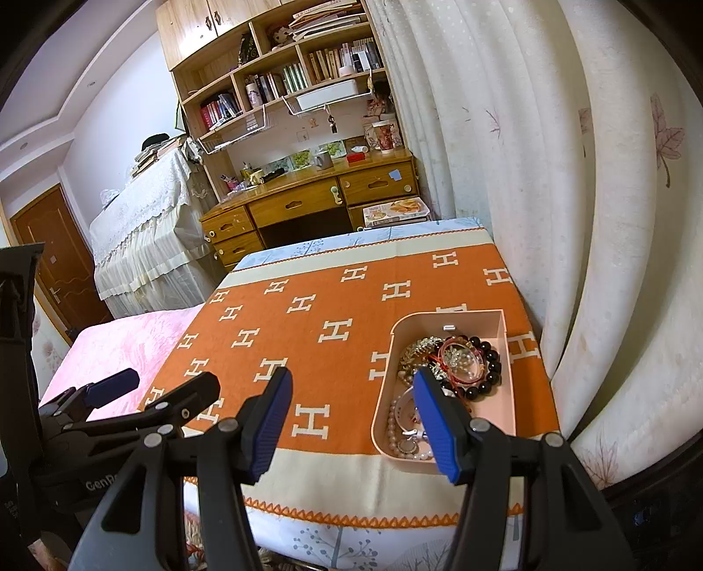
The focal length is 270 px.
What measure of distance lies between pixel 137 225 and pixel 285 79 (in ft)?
4.413

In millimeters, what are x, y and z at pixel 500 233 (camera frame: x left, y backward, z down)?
(-254, -402, -120)

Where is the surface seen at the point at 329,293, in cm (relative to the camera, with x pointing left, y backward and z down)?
(4.3, -48.4, -1.6)

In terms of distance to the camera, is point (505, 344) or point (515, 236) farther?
point (515, 236)

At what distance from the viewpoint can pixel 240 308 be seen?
0.534m

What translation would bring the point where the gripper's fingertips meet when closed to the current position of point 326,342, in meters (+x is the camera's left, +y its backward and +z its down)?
(0.040, -0.260, 0.022)

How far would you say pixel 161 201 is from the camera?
1268 millimetres

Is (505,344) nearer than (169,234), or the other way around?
(505,344)

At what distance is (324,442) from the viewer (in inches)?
10.52

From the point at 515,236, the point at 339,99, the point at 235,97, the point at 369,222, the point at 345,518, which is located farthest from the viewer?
the point at 235,97

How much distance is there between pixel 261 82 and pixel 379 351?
5.300 ft

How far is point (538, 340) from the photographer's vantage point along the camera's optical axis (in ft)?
1.124

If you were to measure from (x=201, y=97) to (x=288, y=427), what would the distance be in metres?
1.819

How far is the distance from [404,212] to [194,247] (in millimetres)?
1210

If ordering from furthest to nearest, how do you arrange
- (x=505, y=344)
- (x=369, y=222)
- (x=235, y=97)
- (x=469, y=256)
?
(x=235, y=97)
(x=369, y=222)
(x=469, y=256)
(x=505, y=344)

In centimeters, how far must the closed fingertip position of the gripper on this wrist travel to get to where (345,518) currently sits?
18.0

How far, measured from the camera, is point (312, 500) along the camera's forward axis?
21.5cm

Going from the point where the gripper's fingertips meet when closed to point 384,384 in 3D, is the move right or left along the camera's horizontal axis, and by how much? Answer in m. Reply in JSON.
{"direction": "right", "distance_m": 0.030}

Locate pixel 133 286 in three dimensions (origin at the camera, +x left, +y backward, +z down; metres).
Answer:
(1.636, -1.513, -0.120)

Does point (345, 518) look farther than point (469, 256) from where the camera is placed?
No

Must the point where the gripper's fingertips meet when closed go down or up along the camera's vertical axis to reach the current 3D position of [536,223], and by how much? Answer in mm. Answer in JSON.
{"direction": "up", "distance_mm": 140}

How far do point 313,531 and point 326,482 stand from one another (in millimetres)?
57

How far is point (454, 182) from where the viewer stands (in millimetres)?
617

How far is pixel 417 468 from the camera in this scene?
203 millimetres

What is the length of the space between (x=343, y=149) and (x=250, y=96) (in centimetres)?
67.6

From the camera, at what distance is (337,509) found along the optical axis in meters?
0.203

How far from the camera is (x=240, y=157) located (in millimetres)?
1529
